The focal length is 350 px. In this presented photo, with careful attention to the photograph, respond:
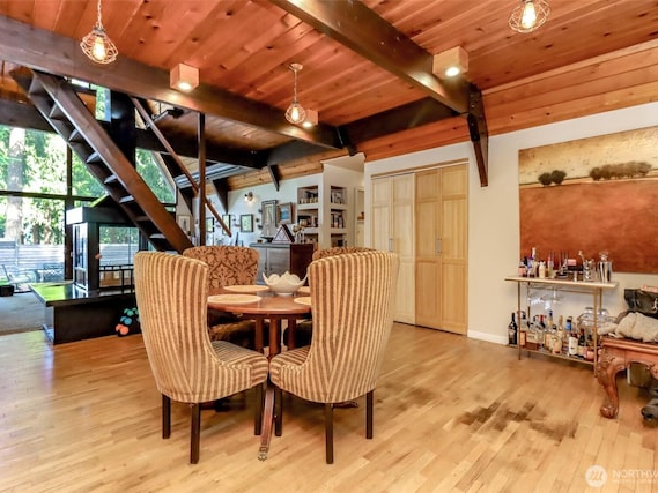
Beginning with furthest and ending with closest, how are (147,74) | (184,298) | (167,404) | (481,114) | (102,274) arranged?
(102,274) → (481,114) → (147,74) → (167,404) → (184,298)

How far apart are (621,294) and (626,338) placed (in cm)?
107

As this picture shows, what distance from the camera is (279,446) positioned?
1.92m

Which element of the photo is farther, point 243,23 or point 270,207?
point 270,207

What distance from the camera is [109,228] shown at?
16.1ft

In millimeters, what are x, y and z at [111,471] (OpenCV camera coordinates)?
(-1043, 1081, 1668)

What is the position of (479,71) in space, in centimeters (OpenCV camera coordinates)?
(133, -156, 316)

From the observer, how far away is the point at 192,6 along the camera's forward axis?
7.45 feet

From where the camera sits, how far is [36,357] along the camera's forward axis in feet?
10.6

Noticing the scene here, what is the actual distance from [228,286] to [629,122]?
146 inches

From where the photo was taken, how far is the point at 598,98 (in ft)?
10.5

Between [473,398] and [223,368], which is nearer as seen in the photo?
[223,368]

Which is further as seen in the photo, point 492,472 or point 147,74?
point 147,74

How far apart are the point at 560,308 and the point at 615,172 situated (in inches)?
52.7

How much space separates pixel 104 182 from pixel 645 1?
5.07 metres

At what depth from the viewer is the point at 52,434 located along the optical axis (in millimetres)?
1975

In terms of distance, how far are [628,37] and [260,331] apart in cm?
343

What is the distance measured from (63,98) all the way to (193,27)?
6.15ft

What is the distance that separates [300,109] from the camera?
3.02 meters

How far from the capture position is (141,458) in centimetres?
177

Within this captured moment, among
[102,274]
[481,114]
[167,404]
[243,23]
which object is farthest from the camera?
[102,274]

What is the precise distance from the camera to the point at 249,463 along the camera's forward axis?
1.76 m

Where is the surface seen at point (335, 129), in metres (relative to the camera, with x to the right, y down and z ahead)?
(0.09, -1.60, 4.84)
